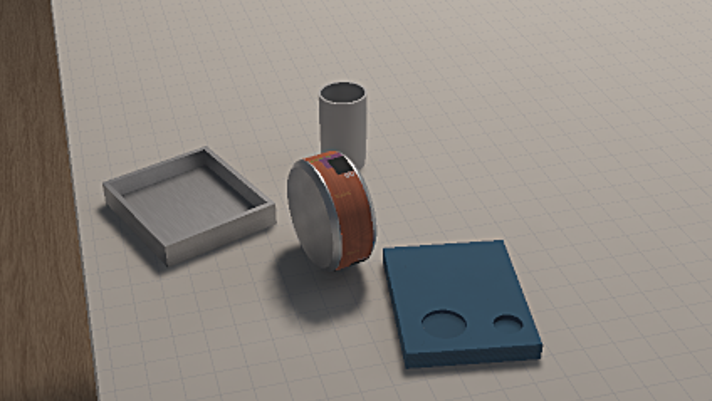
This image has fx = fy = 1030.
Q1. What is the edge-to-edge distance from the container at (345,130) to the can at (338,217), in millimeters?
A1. 77 mm

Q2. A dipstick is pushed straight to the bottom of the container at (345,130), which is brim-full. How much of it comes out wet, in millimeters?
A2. 64 mm

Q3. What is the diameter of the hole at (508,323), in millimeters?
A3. 20 mm

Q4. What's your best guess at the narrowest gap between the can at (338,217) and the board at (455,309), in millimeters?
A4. 12 mm

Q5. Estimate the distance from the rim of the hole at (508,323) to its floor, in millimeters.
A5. 4 mm

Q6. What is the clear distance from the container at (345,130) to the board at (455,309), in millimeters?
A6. 128 mm

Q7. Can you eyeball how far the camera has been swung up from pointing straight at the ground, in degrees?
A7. 57 deg

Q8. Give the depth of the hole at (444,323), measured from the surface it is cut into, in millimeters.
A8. 3 mm

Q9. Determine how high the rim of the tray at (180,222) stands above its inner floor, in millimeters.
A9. 15 mm

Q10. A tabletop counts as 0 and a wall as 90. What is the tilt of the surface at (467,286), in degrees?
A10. 0 deg

